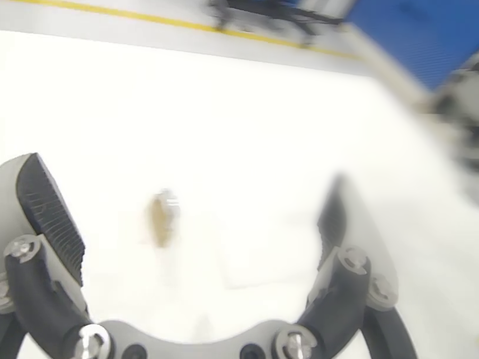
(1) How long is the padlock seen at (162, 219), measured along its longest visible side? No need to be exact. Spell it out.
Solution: Six centimetres
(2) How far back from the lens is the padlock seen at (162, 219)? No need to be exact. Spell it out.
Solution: Twenty-seven centimetres
